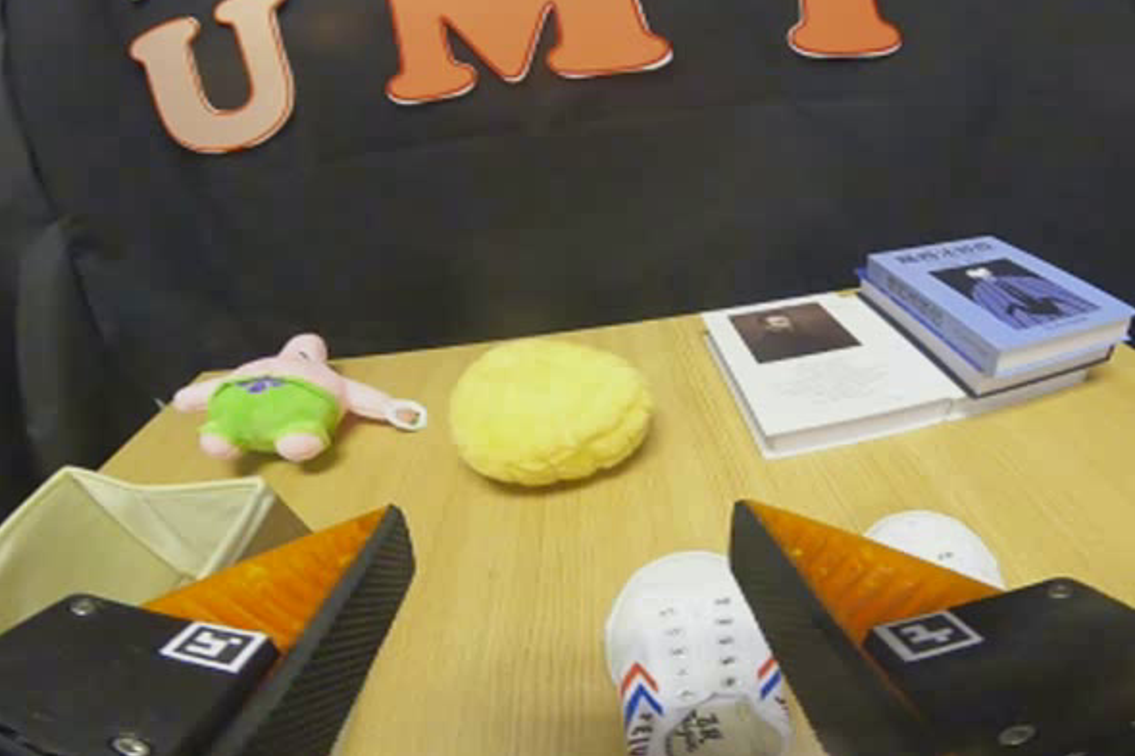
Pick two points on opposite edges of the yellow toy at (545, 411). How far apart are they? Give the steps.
Physical size ~ 15.4 cm
Edge pixels: (449, 411), (651, 411)
Size in the image = 651 - 449 = 202 px
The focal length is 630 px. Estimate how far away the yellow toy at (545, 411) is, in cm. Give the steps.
Depth = focal length * physical size / size in the image = 630 * 15.4 / 202 = 48.0 cm
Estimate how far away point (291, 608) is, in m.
0.097
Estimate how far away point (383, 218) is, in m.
0.817
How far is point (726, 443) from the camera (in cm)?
50.0
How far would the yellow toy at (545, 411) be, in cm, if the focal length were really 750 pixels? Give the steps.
Depth = focal length * physical size / size in the image = 750 * 15.4 / 202 = 57.2 cm
